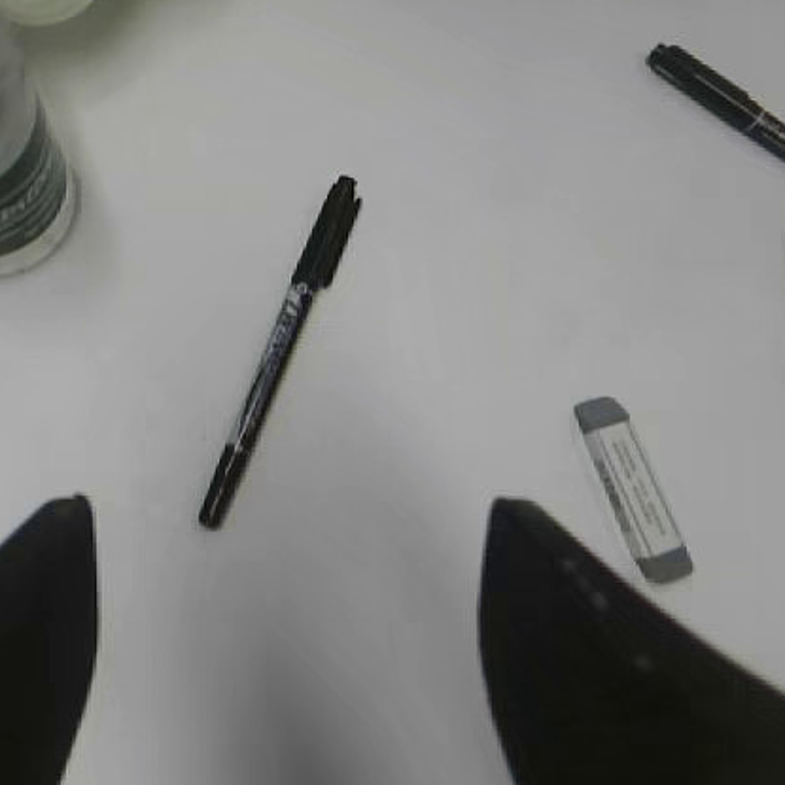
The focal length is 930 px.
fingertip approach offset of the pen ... 8.4 inches
